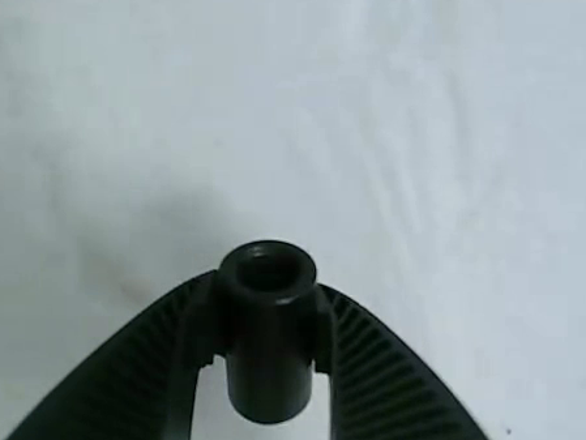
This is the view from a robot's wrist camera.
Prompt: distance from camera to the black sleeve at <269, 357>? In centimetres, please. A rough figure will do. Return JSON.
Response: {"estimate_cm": 12}

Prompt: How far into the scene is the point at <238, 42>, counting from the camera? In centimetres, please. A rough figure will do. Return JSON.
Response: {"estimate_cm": 15}

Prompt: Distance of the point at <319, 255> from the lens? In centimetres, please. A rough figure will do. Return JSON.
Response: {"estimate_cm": 15}

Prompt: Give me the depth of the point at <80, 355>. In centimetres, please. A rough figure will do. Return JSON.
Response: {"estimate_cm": 15}

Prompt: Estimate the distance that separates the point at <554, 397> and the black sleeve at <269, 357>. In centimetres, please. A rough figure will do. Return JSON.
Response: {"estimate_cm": 8}

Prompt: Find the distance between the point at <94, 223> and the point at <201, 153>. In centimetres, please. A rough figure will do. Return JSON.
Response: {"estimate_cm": 3}

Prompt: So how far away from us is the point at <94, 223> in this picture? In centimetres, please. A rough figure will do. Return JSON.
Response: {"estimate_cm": 15}

